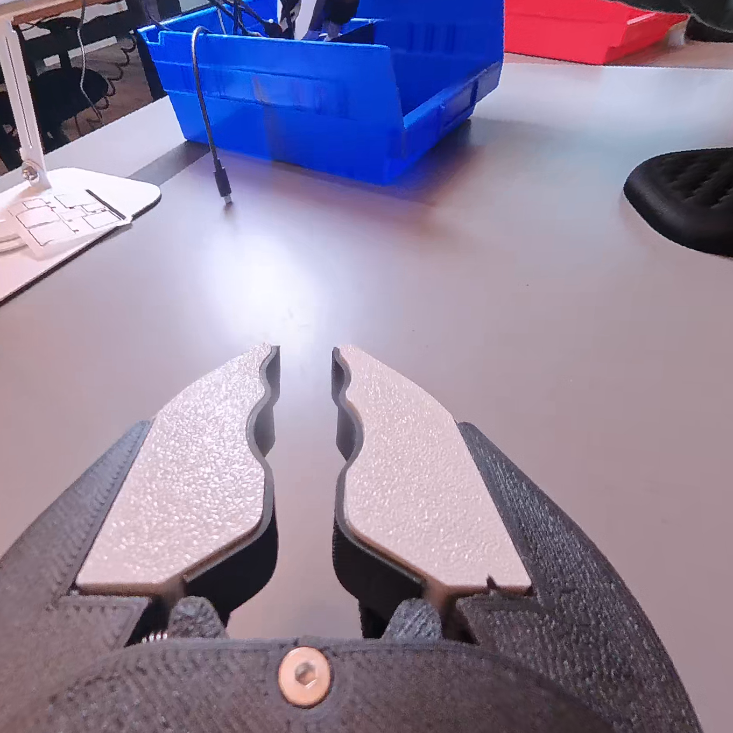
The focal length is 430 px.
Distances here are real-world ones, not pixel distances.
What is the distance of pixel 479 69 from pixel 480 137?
58mm

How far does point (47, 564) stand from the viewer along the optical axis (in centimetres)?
5.8

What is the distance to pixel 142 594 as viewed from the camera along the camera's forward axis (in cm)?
5.7

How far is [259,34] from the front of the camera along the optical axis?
0.516m

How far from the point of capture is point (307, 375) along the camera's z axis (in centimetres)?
23.9

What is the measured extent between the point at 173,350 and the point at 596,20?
80.1 centimetres

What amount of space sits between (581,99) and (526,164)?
187 millimetres

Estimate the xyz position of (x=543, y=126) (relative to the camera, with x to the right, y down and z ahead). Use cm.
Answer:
(17.2, -24.2, 48.1)

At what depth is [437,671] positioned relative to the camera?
5.1cm

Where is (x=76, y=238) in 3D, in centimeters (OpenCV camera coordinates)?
(-23.6, -10.2, 32.2)

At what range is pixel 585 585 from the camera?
0.068m

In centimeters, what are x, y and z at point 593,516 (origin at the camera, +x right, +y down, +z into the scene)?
(8.9, 6.2, 18.9)

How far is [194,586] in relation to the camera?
6.0cm

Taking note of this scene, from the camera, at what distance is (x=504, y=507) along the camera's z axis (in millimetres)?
79

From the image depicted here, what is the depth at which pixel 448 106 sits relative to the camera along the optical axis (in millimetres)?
399
